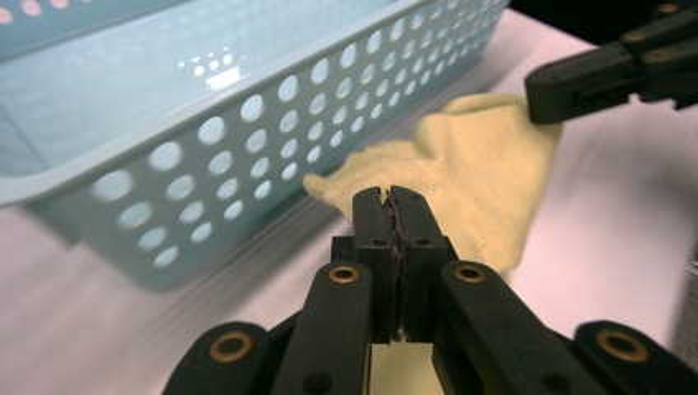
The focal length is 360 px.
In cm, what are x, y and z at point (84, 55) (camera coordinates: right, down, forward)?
(-16.5, -8.8, 22.0)

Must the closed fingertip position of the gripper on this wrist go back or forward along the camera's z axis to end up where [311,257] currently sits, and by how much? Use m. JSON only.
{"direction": "forward", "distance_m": 0.048}

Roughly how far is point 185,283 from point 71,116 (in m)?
0.122

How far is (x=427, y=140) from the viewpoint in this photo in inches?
5.97

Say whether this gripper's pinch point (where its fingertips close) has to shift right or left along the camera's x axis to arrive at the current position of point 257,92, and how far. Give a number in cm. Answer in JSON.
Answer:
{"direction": "left", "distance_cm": 3.8}

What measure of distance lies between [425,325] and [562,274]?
124 millimetres

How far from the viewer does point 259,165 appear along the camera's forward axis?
0.138 metres

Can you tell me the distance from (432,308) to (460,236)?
0.135 feet

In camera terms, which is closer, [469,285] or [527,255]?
[469,285]

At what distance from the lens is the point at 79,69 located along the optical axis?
0.212m

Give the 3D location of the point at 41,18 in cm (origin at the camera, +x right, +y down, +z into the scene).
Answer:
(-18.5, -10.7, 21.4)

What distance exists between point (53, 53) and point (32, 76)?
0.023 meters

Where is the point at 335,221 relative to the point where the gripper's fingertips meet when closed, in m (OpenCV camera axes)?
(-0.017, 0.004, 0.060)

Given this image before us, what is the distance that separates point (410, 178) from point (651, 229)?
0.509 feet

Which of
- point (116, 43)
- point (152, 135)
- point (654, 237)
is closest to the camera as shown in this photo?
point (152, 135)

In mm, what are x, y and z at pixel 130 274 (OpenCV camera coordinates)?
(-76, 27, 123)

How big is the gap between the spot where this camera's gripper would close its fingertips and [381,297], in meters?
0.038

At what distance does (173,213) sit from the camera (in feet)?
0.385

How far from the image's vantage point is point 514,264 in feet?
0.387

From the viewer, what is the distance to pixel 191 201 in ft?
0.397

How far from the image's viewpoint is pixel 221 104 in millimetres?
99

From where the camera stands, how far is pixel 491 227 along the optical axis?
0.398 ft

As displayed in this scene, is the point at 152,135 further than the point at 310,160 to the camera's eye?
No

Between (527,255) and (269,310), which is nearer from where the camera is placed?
(269,310)

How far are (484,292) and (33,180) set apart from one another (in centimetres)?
9.5

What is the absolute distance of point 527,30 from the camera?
30.1 centimetres

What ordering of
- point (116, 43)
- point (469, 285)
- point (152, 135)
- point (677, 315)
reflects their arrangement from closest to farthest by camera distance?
point (469, 285)
point (152, 135)
point (677, 315)
point (116, 43)
